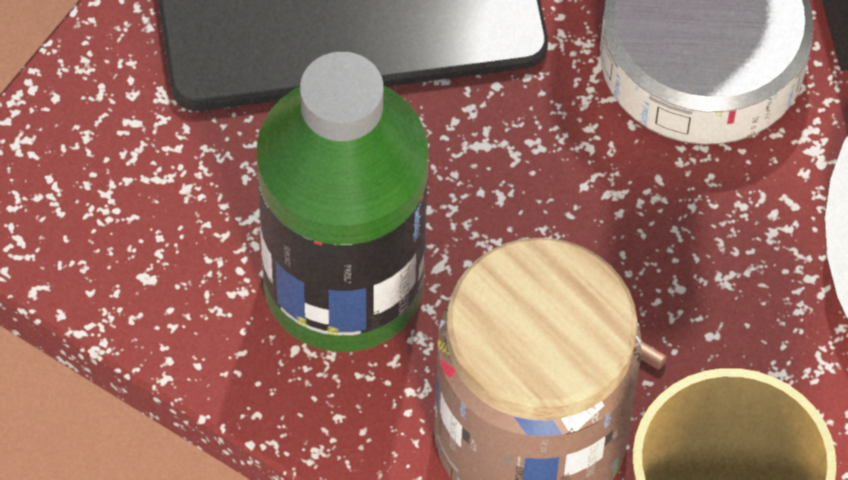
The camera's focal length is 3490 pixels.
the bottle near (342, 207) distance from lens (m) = 1.28
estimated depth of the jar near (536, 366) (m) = 1.27
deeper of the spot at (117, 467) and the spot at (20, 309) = spot at (117, 467)
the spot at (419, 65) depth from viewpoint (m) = 1.43
